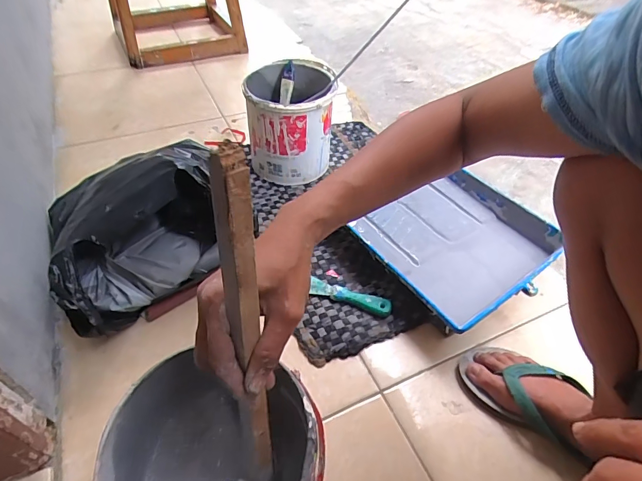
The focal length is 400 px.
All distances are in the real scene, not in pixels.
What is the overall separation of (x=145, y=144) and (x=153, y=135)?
1.25 inches

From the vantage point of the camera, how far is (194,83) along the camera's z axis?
3.893ft

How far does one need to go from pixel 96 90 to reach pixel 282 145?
71.6cm

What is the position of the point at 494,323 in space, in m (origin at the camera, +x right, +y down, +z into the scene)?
(0.292, 0.139, 0.665)

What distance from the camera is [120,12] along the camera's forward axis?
1059 mm

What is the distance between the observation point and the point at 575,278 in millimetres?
334

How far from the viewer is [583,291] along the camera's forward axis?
0.329m

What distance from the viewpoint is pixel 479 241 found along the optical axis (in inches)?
28.71

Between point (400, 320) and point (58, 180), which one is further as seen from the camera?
point (58, 180)

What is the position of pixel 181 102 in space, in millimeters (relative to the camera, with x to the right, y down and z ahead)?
(-418, -413, 1186)

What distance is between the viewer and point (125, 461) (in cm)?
36.8

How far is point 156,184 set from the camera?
21.74 inches

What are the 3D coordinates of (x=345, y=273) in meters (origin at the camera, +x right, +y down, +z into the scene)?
(0.043, 0.056, 0.682)

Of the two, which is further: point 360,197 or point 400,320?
point 400,320

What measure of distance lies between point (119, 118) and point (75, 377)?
2.706 ft

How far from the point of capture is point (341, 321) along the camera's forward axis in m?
0.620

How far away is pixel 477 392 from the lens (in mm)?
545

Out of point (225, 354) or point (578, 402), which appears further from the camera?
point (578, 402)

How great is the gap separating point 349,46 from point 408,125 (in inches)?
73.24

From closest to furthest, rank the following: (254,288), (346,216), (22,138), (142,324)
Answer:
(254,288) → (346,216) → (142,324) → (22,138)

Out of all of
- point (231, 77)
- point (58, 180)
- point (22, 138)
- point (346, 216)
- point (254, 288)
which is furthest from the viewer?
point (231, 77)

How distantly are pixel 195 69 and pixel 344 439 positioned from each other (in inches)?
43.74

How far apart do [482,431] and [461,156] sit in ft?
1.203
